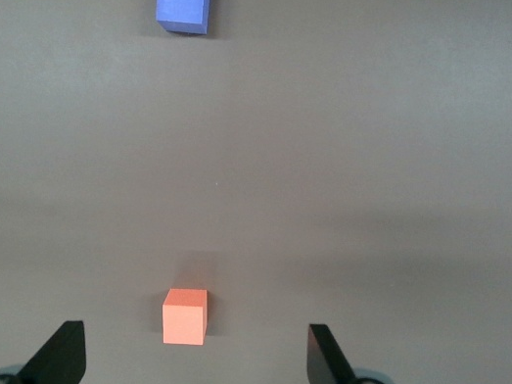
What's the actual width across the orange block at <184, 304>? Approximately 6.4 cm
